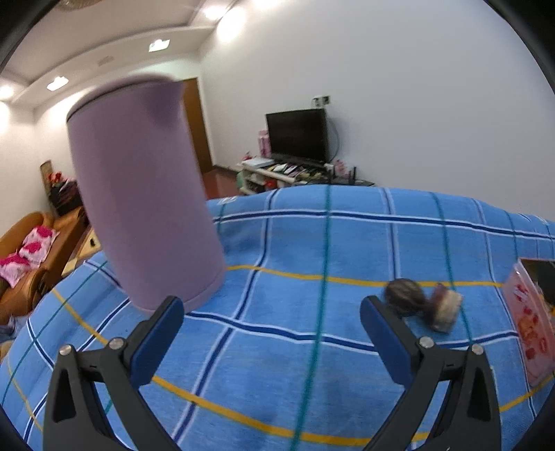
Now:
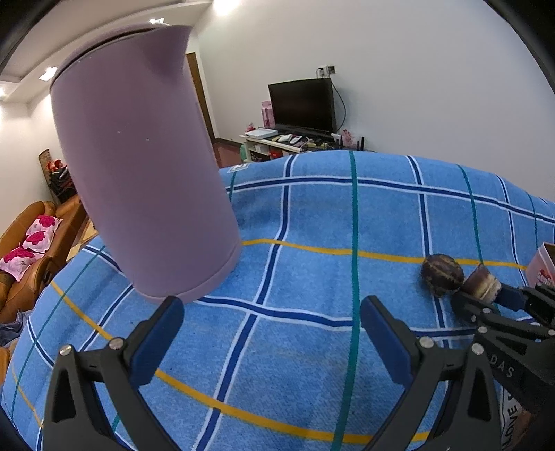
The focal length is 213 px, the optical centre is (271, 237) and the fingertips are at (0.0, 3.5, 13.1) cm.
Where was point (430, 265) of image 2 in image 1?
[392, 289]
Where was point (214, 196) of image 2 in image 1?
[203, 225]
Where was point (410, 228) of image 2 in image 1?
[378, 254]
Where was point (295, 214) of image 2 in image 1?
[274, 243]
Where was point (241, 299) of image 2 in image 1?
[221, 315]
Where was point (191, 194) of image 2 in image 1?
[182, 225]
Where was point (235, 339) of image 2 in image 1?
[213, 346]
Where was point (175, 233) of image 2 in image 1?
[168, 256]
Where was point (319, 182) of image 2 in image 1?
[297, 215]
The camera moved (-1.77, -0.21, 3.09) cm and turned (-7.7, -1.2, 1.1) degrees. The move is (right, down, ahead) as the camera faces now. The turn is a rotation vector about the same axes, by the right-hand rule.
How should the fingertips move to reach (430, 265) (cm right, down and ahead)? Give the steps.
Same point in image 1: (392, 289)
Lens distortion: too large to triangulate
Depth by eye ≈ 13.4 cm
Right of the camera ≈ 12.7 cm
Down from the camera ≈ 2.2 cm
Offset = (right, down, depth) - fingertips = (12.7, 2.2, 13.4) - (0.0, 3.5, 13.1) = (12.7, -1.3, 0.3) cm
Between the fingers? no
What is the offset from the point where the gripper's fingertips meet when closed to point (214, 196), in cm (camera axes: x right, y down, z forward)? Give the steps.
Same point in image 1: (203, 225)
Lens distortion: small
With the camera's turn undone = (203, 225) rotated by (7.7, 1.2, -1.1) degrees = (206, 197)
Parallax in x = 206 - 214 = -8 px, too small to triangulate
Depth by eye ≈ 17.4 cm
Right of the camera ≈ -4.8 cm
Down from the camera ≈ -3.5 cm
Offset = (right, down, depth) - fingertips = (-4.8, -3.5, 17.4) - (0.0, 3.5, 13.1) = (-4.8, -7.0, 4.3) cm
Between the fingers? no
